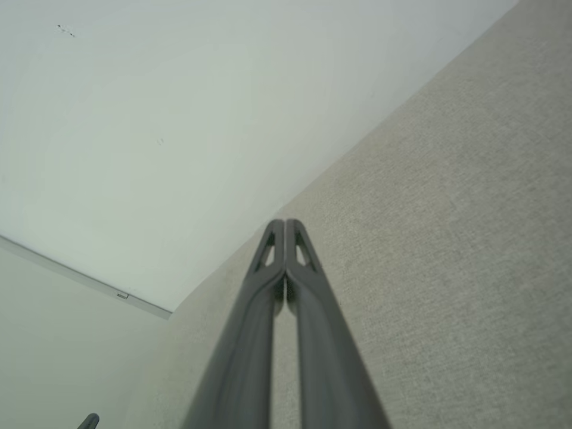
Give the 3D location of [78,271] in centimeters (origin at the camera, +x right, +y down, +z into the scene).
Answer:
(-71.9, 19.8, 98.4)

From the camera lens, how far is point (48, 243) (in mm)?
909

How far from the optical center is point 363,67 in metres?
0.539

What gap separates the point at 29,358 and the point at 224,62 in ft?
3.258

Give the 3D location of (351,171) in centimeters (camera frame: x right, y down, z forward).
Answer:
(8.9, -5.8, 39.5)

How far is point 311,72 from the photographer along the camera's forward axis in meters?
0.551

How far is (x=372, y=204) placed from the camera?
309 millimetres

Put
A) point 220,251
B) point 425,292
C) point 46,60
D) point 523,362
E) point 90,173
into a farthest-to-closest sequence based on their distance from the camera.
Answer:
1. point 220,251
2. point 90,173
3. point 46,60
4. point 425,292
5. point 523,362

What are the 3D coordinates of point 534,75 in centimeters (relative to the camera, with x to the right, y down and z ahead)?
(20.8, -11.6, 23.5)

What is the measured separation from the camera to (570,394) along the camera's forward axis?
127 mm

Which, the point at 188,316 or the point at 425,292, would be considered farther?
the point at 188,316

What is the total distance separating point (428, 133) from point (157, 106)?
0.542m

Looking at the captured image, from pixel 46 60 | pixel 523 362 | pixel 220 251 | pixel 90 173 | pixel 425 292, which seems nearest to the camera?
pixel 523 362

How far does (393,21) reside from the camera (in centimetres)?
49.1

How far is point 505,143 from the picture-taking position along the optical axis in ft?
0.725

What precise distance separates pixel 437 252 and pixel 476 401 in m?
0.096

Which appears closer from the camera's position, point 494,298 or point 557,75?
point 494,298

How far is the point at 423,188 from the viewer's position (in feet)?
0.857

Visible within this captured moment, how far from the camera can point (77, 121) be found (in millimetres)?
640

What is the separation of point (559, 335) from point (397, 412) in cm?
10.0

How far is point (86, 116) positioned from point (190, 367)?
0.578m

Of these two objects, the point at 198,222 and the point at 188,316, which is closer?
the point at 188,316

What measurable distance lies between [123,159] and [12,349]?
0.666 metres
